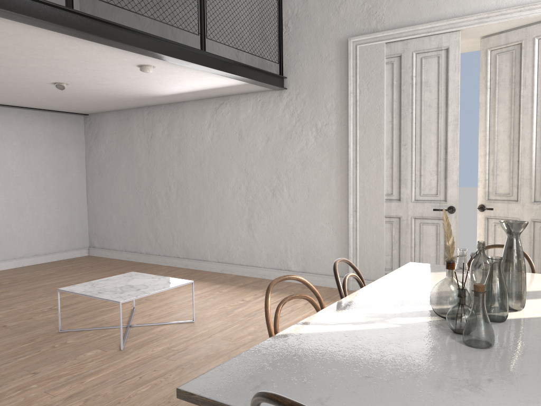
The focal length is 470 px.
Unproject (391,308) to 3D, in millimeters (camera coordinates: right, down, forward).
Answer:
(538, 450, 2078)

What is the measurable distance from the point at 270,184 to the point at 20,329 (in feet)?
10.7

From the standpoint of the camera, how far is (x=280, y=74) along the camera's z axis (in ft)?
19.0

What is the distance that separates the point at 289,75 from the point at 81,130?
4209 millimetres

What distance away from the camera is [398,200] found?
207 inches

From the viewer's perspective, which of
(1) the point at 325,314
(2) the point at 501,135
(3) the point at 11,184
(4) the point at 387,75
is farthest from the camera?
(3) the point at 11,184

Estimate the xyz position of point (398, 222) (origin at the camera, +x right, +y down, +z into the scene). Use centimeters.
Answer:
(144, 18, 526)

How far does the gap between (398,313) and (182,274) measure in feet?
16.2

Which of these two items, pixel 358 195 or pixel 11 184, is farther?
pixel 11 184

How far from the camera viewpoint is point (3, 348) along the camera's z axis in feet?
12.5

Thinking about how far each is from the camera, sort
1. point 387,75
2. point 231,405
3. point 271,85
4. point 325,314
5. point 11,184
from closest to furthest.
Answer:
point 231,405 → point 325,314 → point 387,75 → point 271,85 → point 11,184

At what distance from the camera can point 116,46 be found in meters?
3.85

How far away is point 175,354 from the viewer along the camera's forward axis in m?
3.62

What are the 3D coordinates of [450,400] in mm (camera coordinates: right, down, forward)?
(473, 509, 1229)

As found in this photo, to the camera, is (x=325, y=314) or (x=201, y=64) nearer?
(x=325, y=314)

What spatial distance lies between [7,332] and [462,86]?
4407 centimetres

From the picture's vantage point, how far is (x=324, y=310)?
2068 mm

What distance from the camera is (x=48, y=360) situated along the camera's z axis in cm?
354

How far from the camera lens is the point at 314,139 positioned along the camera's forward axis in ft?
18.8

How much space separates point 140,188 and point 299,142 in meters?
3.00

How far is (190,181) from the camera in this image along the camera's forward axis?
6898 mm

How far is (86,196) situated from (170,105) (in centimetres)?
253

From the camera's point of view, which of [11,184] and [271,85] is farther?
[11,184]
